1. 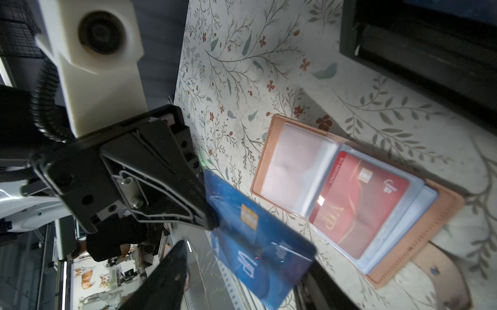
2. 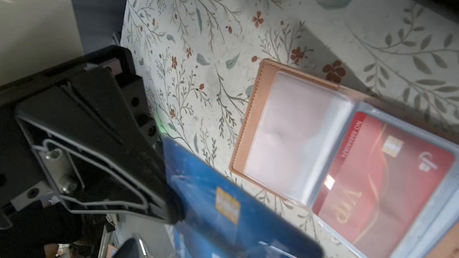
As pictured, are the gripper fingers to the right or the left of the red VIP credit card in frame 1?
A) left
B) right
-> A
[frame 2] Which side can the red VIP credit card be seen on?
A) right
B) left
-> A
